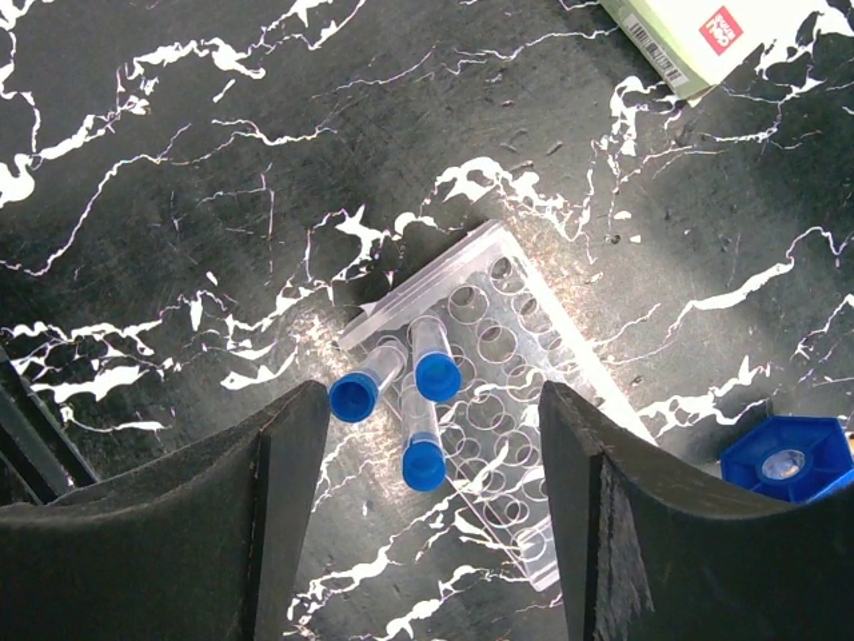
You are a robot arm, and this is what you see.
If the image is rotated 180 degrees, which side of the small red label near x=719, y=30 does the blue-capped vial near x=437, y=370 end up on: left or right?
right
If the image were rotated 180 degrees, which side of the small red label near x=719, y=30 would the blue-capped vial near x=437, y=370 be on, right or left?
right
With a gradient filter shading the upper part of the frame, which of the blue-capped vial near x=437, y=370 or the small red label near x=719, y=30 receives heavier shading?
the small red label
